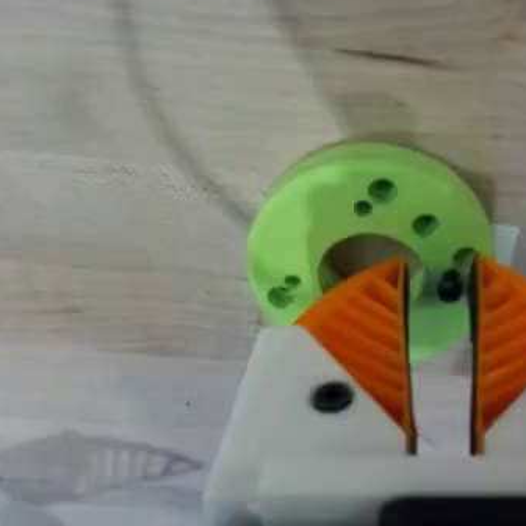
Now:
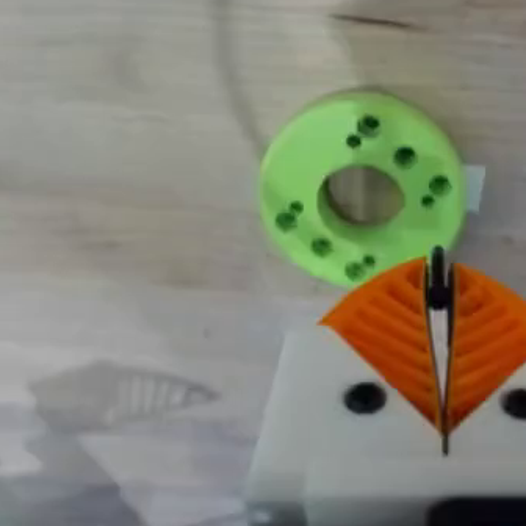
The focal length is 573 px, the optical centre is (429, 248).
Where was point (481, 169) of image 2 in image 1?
[513, 230]
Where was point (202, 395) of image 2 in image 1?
[185, 465]
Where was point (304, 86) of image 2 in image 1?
[301, 134]
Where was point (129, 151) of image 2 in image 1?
[87, 207]
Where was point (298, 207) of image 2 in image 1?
[295, 280]
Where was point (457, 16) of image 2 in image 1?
[492, 53]
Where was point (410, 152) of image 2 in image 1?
[428, 210]
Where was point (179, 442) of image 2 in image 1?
[160, 510]
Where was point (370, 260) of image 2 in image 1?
hidden
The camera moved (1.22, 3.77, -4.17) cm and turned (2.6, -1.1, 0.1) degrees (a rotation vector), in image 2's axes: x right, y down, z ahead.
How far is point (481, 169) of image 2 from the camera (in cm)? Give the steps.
Same point in image 1: (513, 230)
Lens distortion: small
With the camera's turn undone = (513, 230) rotated by (-2.6, 1.1, -0.1) degrees = (524, 256)
Parallax in y = 256 - 169 = 87 px
Pixels from centre = 256 - 248 = 8 px
Depth = (focal length * move down - pixels from centre * move ahead) / parallax = (573 * 3.77 - 8 * (-4.17)) / 87 = (2160.21 - (-33.36)) / 87 = 2193.57 / 87 = 25.2 cm
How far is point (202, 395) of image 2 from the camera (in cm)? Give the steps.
Same point in image 1: (185, 465)
Lens distortion: small
With the camera's turn undone = (185, 465) rotated by (-2.6, 1.1, -0.1) degrees = (194, 494)
Parallax in y = 494 - 395 = 99 px
Pixels from centre = 494 - 248 = 246 px
Depth = (focal length * move down - pixels from centre * move ahead) / parallax = (573 * 3.77 - 246 * (-4.17)) / 99 = (2160.21 - (-1025.82)) / 99 = 3186.03 / 99 = 32.2 cm
